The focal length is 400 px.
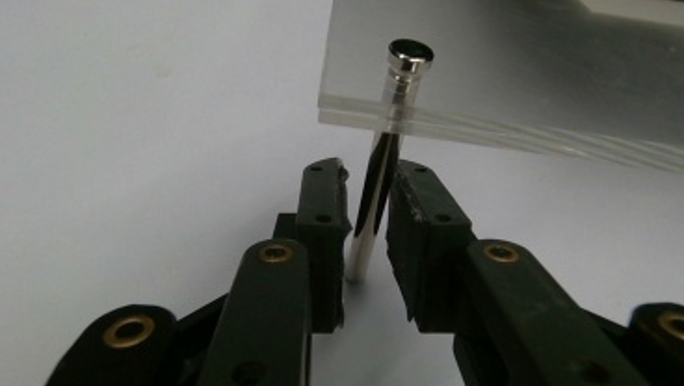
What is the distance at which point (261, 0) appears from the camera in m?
0.194

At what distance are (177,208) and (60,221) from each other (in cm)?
3.3

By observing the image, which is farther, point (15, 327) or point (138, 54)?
point (138, 54)

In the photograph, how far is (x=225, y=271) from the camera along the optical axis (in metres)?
0.116

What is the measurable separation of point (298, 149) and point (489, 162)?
0.072 metres

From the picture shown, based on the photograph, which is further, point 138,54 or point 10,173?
point 138,54

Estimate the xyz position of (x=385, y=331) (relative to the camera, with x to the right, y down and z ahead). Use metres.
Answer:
(0.012, 0.038, 0.112)

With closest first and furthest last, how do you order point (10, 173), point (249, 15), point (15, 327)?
point (15, 327) < point (10, 173) < point (249, 15)

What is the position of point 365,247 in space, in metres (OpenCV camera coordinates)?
(0.006, 0.013, 0.100)

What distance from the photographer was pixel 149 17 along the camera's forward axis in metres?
0.177

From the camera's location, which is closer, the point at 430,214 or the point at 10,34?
the point at 430,214

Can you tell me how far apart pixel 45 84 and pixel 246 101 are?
73 millimetres

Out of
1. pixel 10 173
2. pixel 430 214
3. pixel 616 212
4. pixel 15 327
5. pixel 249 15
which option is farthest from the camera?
pixel 249 15

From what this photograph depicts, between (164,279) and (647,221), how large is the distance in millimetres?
165

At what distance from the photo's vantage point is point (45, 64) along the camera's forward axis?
0.153 metres

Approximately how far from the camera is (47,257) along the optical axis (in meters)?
0.112

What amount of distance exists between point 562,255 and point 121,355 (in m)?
0.130

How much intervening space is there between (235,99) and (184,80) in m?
0.022

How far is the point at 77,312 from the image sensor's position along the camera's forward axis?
0.342 feet

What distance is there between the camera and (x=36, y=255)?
0.366 feet

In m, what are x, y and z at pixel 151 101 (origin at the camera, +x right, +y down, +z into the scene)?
(-0.071, -0.034, 0.149)

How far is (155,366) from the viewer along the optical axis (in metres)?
0.052

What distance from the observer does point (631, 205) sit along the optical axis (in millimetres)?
150
